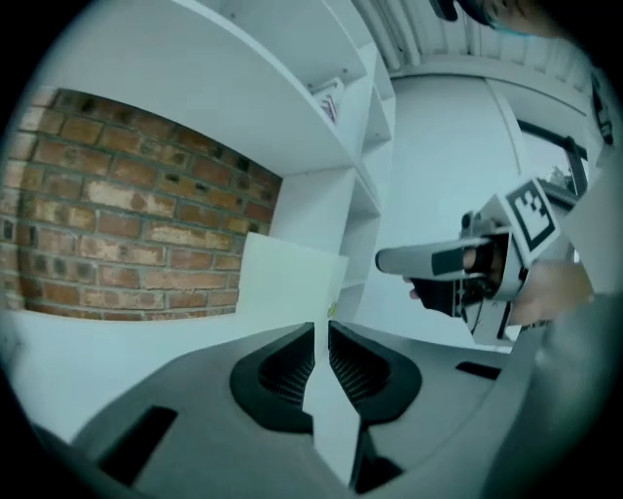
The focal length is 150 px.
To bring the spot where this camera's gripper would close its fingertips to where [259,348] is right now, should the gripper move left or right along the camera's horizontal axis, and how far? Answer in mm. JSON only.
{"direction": "left", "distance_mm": 41}

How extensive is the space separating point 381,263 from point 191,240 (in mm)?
424

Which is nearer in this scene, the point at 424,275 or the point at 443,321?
the point at 424,275

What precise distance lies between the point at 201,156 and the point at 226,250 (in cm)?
26.5

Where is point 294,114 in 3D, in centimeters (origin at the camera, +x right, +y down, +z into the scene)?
(-3.6, -19.8, 17.0)

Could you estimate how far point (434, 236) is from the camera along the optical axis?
51.2 centimetres

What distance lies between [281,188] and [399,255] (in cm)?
38.1

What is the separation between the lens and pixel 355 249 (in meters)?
0.539

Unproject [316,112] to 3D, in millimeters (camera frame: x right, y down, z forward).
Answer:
(-4, -190, 160)

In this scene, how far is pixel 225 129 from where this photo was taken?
8.19 inches

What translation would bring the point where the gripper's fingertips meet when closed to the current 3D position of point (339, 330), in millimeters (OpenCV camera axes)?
(4, -3, -25)

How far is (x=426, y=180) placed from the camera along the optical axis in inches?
21.23

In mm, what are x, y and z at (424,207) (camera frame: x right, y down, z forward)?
(450, -182, 540)

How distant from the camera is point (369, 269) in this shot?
510 millimetres

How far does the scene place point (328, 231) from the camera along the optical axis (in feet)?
0.976

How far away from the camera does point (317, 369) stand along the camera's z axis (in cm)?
33.6

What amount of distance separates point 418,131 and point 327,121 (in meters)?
0.756

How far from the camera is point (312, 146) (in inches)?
9.56

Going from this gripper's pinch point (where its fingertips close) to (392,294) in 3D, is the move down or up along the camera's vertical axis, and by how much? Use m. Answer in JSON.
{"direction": "down", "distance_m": 0.105}

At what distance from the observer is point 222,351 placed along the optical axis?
6.2cm

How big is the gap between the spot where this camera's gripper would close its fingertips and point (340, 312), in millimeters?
479

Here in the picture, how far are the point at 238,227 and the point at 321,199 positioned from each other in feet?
0.877

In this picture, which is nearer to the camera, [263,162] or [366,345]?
[366,345]

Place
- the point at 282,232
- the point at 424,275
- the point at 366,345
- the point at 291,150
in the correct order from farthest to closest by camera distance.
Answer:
the point at 282,232 → the point at 291,150 → the point at 424,275 → the point at 366,345

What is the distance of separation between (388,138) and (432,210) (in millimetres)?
350

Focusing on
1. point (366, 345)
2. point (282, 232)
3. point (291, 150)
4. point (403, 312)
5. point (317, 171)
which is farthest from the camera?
point (403, 312)

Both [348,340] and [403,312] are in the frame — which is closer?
[348,340]
